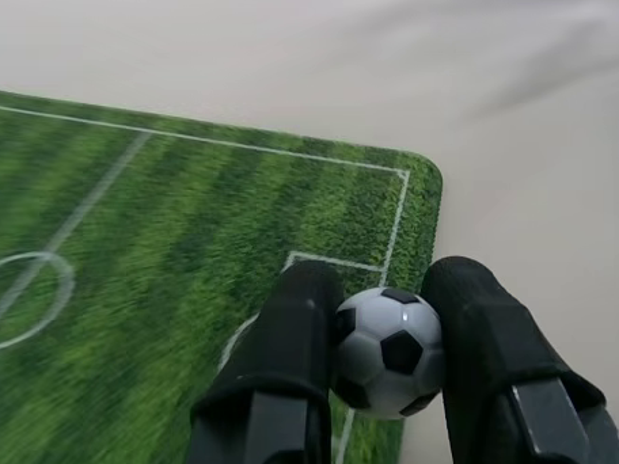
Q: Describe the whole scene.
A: A black two-fingered gripper has a small black and white soccer ball between its fingers. Below it is a green mat printed like a soccer field with white lines, lying on a plain pale surface.
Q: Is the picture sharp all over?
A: No, parts of it look blurry, especially the left side of the green surface.
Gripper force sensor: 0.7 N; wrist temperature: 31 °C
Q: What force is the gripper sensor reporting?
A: The gripper force sensor is reporting 0.7 N.
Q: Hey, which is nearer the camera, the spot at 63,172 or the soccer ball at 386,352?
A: The soccer ball at 386,352
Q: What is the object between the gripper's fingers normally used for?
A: It is normally used for playing soccer, or as a toy version of the game.
